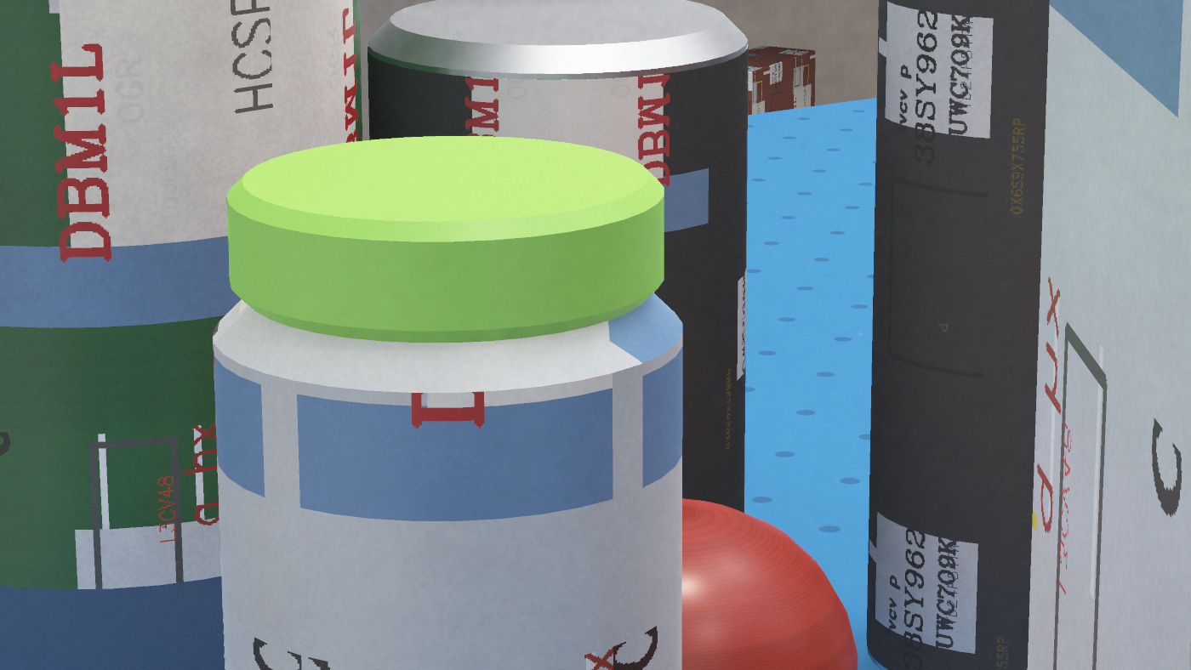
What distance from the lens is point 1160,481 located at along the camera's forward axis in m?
0.24

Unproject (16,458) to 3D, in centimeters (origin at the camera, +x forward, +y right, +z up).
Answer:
(50.5, -9.2, -2.0)

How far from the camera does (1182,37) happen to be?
0.767 ft

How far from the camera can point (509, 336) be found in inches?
15.09

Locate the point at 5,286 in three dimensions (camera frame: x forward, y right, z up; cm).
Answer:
(49.8, -9.3, 0.8)

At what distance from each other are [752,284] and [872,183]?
0.447ft

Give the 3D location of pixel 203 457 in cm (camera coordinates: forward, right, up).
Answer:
(50.9, -6.3, -2.0)

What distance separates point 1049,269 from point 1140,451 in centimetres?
4.1

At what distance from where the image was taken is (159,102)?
492 millimetres

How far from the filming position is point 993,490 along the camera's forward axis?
1.796 ft

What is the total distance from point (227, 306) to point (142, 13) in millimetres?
50

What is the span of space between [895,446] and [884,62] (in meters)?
0.07

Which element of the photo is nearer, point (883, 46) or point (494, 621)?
point (494, 621)

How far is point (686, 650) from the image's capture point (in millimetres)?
475

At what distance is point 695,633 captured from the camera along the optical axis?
1.561 feet

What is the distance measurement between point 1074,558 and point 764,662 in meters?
0.20

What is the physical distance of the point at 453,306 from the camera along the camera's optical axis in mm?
379

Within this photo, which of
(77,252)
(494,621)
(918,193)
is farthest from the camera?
(918,193)

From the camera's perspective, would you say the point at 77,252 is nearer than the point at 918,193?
Yes

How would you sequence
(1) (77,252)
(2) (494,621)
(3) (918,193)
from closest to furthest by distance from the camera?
(2) (494,621)
(1) (77,252)
(3) (918,193)

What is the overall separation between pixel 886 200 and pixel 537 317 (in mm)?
181

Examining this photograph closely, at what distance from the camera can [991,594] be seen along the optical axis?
1.812 ft

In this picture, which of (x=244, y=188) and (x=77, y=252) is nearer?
(x=244, y=188)
